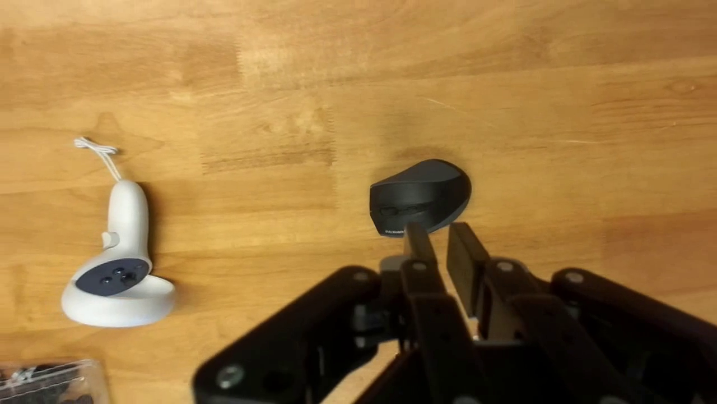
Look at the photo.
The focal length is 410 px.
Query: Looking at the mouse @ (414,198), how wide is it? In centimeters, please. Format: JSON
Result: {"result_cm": 6.7}
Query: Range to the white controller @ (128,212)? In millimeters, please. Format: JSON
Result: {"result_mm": 402}
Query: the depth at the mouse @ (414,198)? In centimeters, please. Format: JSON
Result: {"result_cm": 39.2}
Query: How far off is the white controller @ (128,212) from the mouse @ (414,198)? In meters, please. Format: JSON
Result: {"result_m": 0.278}
